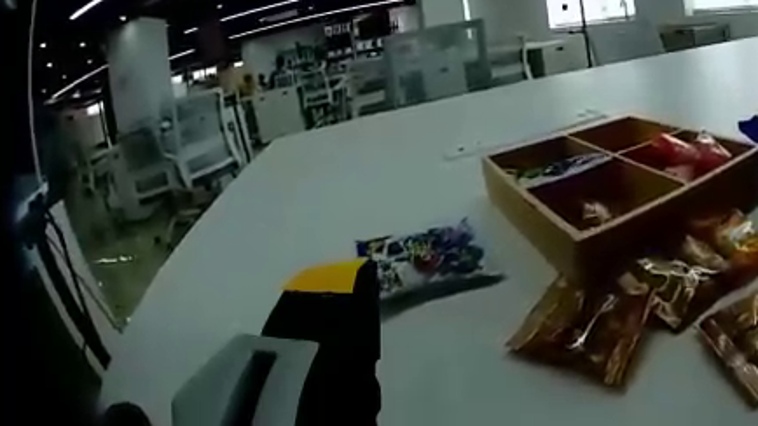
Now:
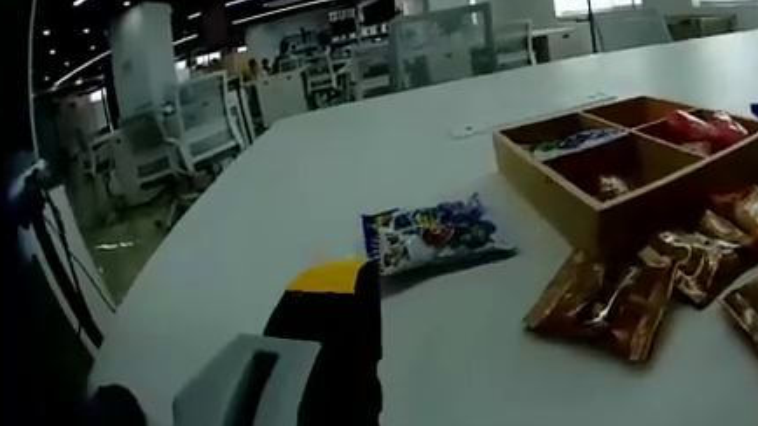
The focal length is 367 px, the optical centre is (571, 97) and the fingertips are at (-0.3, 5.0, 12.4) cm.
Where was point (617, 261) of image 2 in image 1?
[597, 288]
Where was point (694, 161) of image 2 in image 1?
[674, 188]
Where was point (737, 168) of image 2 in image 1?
[718, 193]
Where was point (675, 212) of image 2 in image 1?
[654, 238]
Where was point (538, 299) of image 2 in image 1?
[522, 323]
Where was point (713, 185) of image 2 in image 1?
[693, 211]
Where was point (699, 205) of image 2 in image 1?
[679, 231]
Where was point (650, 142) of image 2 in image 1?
[633, 167]
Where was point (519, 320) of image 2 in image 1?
[503, 343]
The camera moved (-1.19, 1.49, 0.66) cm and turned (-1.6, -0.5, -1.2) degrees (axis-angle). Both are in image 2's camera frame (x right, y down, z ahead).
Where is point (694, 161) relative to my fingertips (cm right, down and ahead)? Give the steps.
Same point in image 1: (674, 188)
Lens distortion: small
With the camera's turn undone = (674, 188) rotated by (1.6, 0.5, 1.2) degrees = (675, 180)
Shift in x = 675 - 694 = -19 px
Pixels from centre = 675 - 571 = 104 px
Depth = (focal length * move right - pixels from centre * move ahead) / shift = (367 * (-1.19) - 104 * 0.66) / (-19) = (-436.73 - 68.64) / (-19) = -505.37 / (-19) = 26.6 cm
Right of the camera ~ 9.4 cm
Down from the camera ~ 4.9 cm
Offset = (right, down, depth) - fingertips = (9.4, 4.9, 26.6) - (-0.3, 5.0, 12.4) = (9.7, -0.1, 14.2) cm
If I closed now, would that point be between the fingertips? no
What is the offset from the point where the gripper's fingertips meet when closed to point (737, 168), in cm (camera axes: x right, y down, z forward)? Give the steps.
Same point in image 1: (718, 193)
Lens distortion: too large to triangulate
Depth ~ 26.6 cm
Right of the camera ~ 13.2 cm
Down from the camera ~ 5.6 cm
Offset = (right, down, depth) - fingertips = (13.2, 5.6, 26.6) - (-0.3, 5.0, 12.4) = (13.5, 0.6, 14.2) cm
If I closed now, would that point be between the fingertips? no
